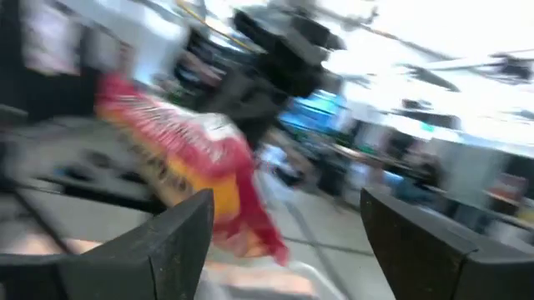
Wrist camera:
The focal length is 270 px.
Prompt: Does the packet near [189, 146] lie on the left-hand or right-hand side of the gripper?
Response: Left

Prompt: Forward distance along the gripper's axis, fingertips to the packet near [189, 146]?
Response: 3.7 cm

